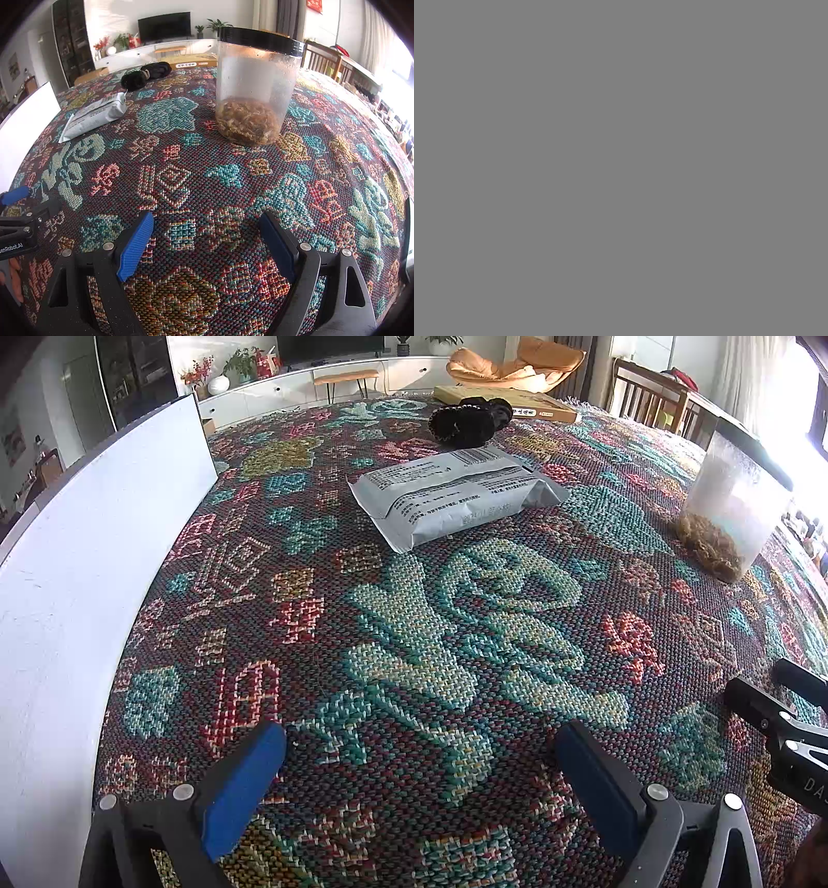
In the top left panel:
Operator: Depth order question: does pixel (110, 62) come after the jar at (255, 91) going away from the camera?
Robot: Yes.
Operator: camera to pixel (297, 108) distance pls
(Unit: centimetres)
Robot: Around 22.4 cm.
Operator: I'm trying to tell which is farther from the camera, pixel (315, 187) or pixel (165, 129).
Robot: Pixel (165, 129).
Operator: Report the point-to-point distance between the jar at (255, 91) and pixel (297, 108). (Unit: centimetres)
Robot: Around 15.7 cm.
Operator: Find which of pixel (261, 164) and pixel (146, 118) lies farther from the camera.
Robot: Pixel (146, 118).
